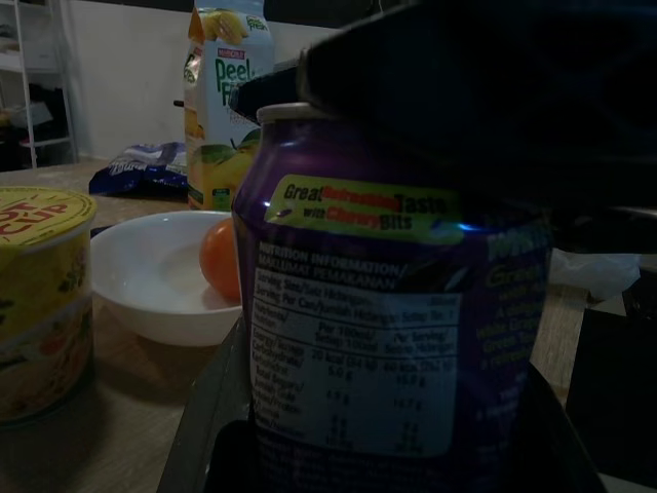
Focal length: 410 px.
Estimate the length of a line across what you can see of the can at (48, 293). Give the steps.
Physical span ≈ 12.6 cm
Edge pixels: (48, 189), (48, 413)
Span in pixels = 413 - 189 = 224 px
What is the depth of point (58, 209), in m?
0.210
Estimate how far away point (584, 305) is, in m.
0.424
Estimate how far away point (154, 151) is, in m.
0.610
